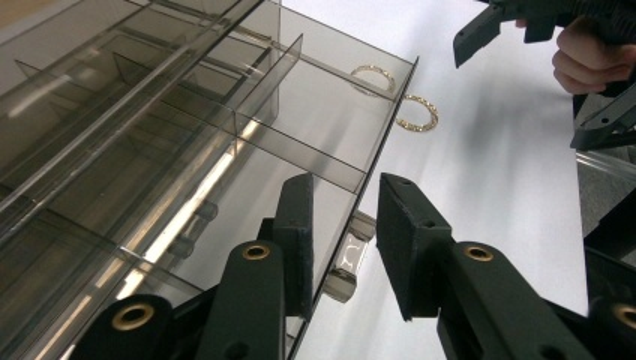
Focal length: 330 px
Operator: Judging from the image, how far is the spot at (98, 344) from the spot at (587, 132), in millimeters?
Robot: Approximately 224 millimeters
Operator: Judging from the image, how far is the spot at (500, 68) from the spot at (366, 236), in millimeters?
Robot: Approximately 311 millimeters
Operator: Judging from the image, how far is the spot at (539, 164) from the spot at (504, 228), in millimeters?
Robot: Approximately 82 millimeters
